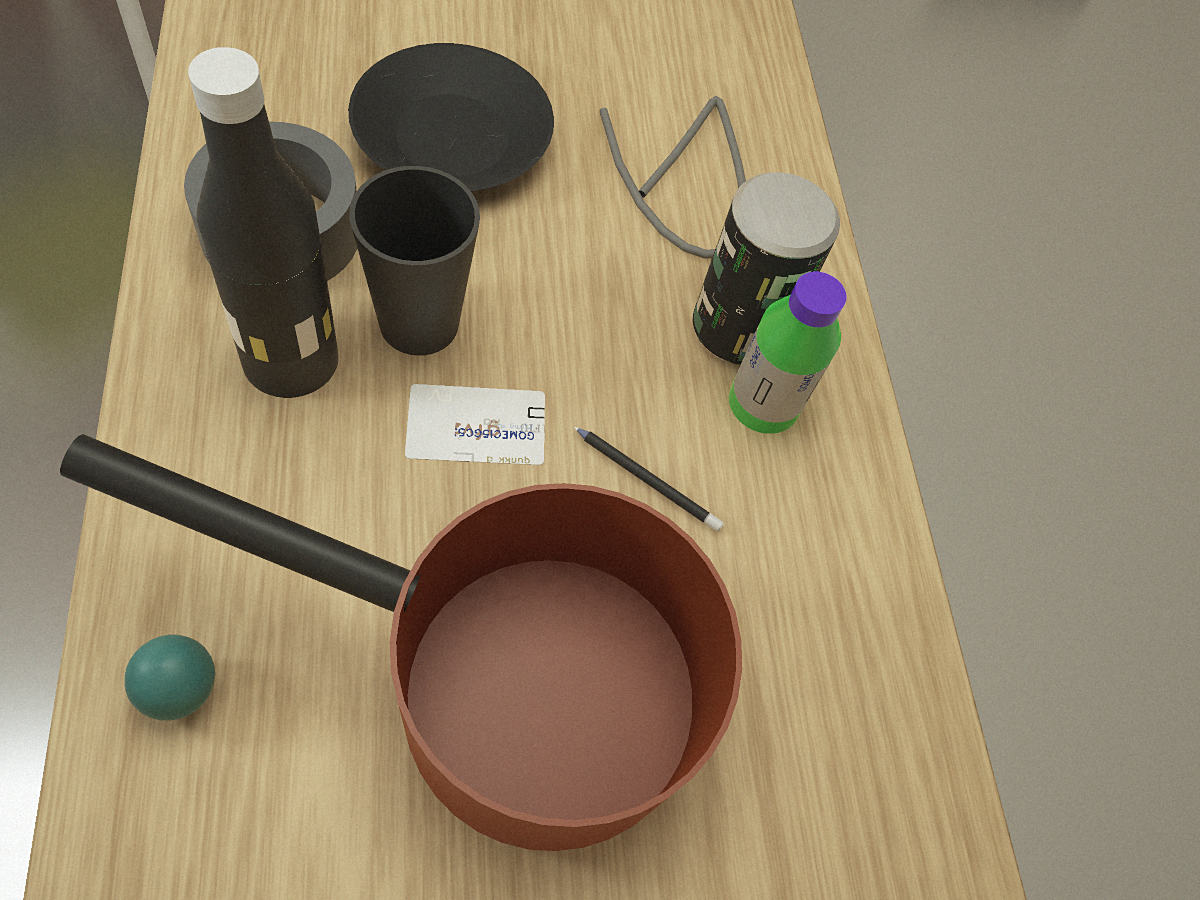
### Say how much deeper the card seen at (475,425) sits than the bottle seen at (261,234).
5.3 inches

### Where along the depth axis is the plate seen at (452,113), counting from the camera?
30.6 inches

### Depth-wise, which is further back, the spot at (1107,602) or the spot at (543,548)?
the spot at (1107,602)

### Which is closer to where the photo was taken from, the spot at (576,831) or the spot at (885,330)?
the spot at (576,831)

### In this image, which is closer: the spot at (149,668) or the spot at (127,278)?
the spot at (149,668)

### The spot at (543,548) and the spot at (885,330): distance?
42.5 inches

